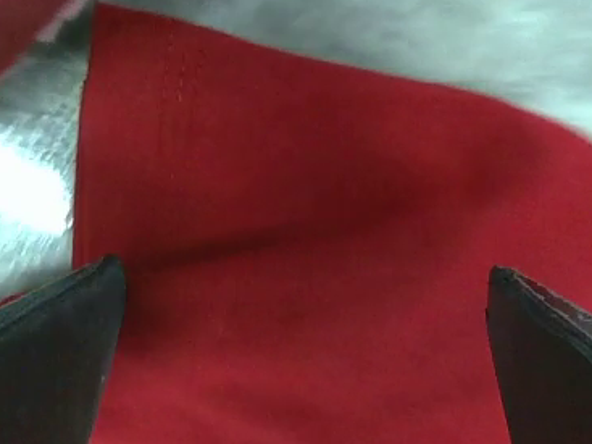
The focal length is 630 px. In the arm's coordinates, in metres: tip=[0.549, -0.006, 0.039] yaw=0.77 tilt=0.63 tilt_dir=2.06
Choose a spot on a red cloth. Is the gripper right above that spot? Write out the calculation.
Red cloth: at (307, 215)
Going straight down, the gripper lands at: (291, 249)
Offset right in the picture: about 0.004 m
Offset up in the picture: about 0.010 m
Picture right, in the arm's axes = (cos(yaw), sin(yaw)) = (cos(0.77), sin(0.77)) = (0.718, 0.696)
Picture up, in the arm's axes = (-sin(yaw), cos(yaw)) = (-0.696, 0.718)
Move = offset right * picture right + offset up * picture up = 0.004 * (0.718, 0.696) + 0.010 * (-0.696, 0.718) = (-0.004, 0.010) m
Goal = tip + move = (0.549, -0.006) + (-0.004, 0.010) = (0.545, 0.004) m
Distance to move = sqrt((-0.004)^2 + 0.010^2) = 0.011 m
Lined up (within 0.02 m)? 0.011 < 0.02, so yes
